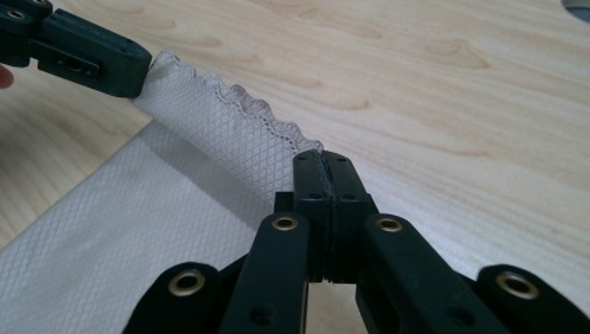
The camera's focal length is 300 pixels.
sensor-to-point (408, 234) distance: 6.8 cm.
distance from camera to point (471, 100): 16.7 cm.
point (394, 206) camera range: 14.1 cm.
